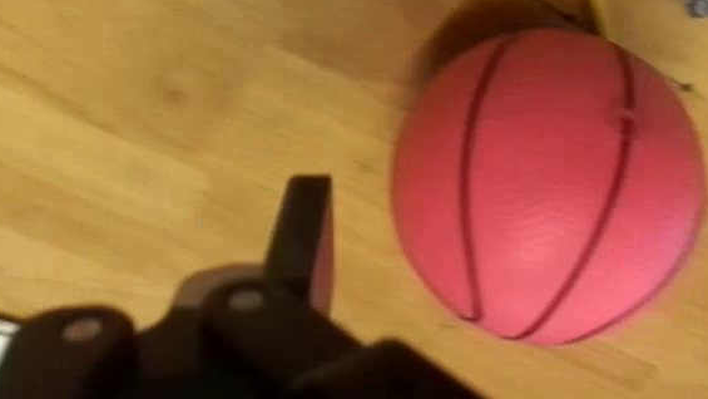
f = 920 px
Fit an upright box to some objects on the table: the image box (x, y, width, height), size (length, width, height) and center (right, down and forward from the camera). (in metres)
red mini basketball: [392, 30, 313, 315], [0.104, 0.080, 0.115], [0.065, -0.022, 0.339] m

